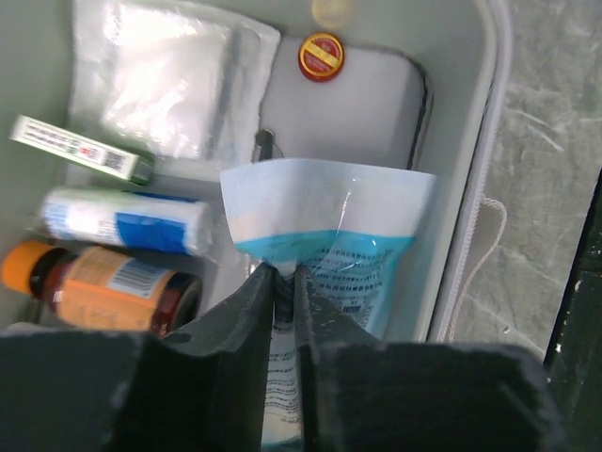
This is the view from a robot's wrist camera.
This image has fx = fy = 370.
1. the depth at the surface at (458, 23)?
15.1 centimeters
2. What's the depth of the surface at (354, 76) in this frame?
20.6 centimeters
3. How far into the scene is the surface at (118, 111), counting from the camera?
19.7 centimeters
